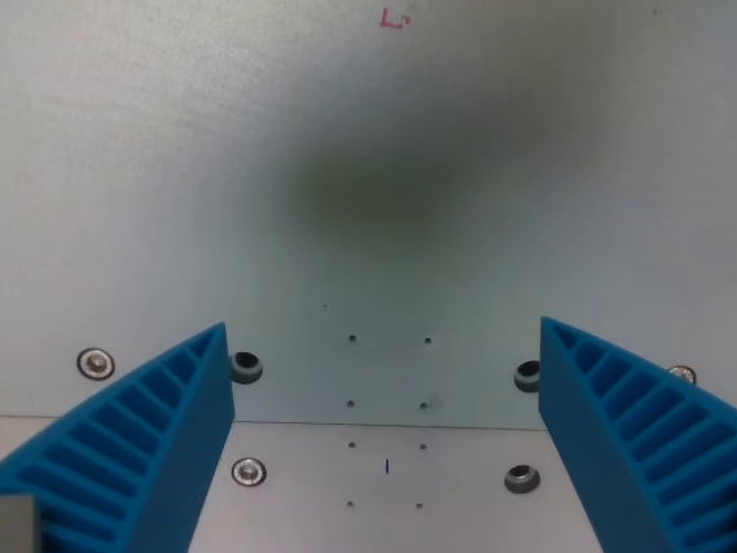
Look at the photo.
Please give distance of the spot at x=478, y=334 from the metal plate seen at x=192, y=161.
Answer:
The segment joining the spot at x=478, y=334 and the metal plate seen at x=192, y=161 has a length of 14.3cm.
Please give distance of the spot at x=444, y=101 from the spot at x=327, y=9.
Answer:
The segment joining the spot at x=444, y=101 and the spot at x=327, y=9 has a length of 5.6cm.
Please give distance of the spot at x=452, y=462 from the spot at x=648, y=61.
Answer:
The segment joining the spot at x=452, y=462 and the spot at x=648, y=61 has a length of 19.5cm.
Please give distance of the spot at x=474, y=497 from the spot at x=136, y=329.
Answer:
The segment joining the spot at x=474, y=497 and the spot at x=136, y=329 has a length of 17.6cm.
